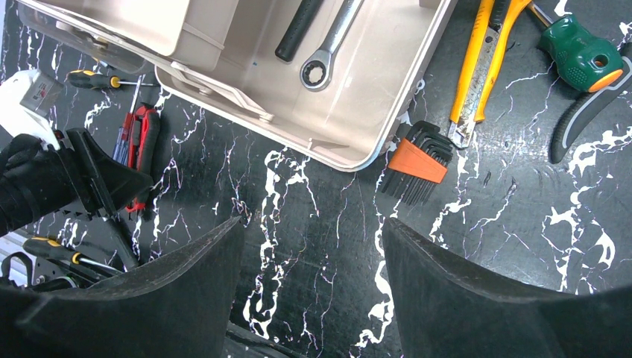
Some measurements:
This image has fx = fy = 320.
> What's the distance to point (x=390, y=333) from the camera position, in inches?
about 12.7 inches
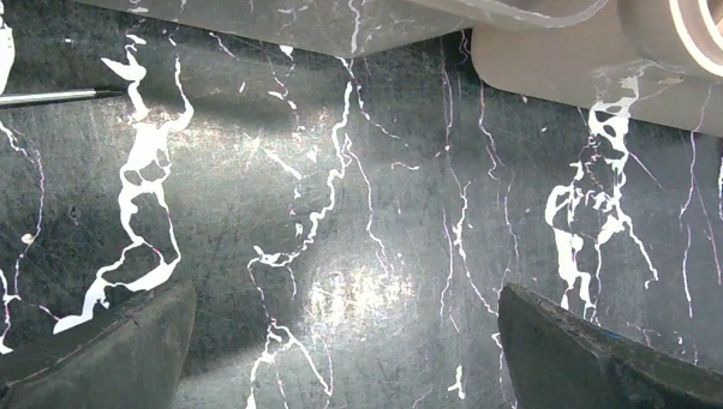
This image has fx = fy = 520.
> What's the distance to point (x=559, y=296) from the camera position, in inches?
about 10.1 inches
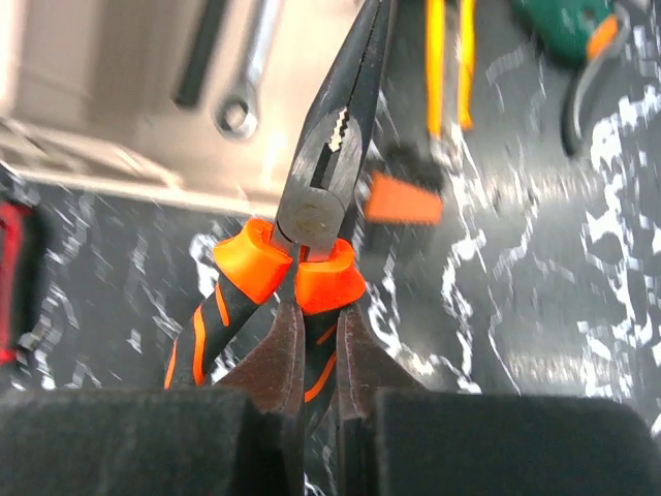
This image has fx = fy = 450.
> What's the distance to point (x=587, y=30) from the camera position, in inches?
about 9.9 inches
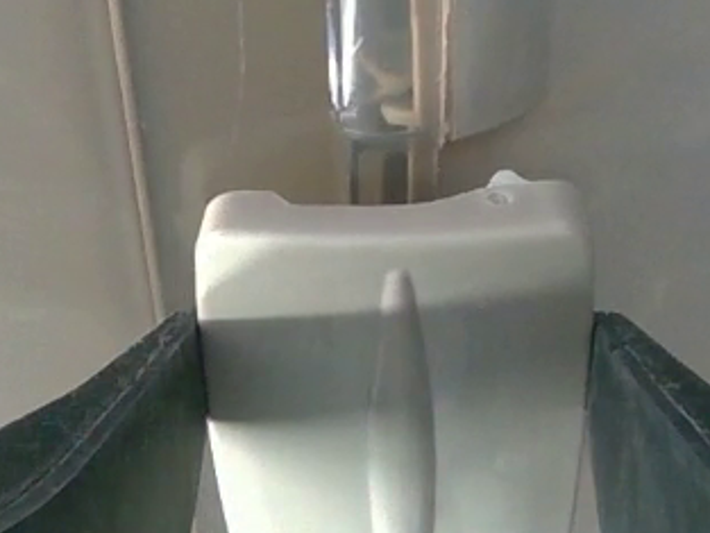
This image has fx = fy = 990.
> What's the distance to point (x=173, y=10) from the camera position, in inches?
about 6.1 inches
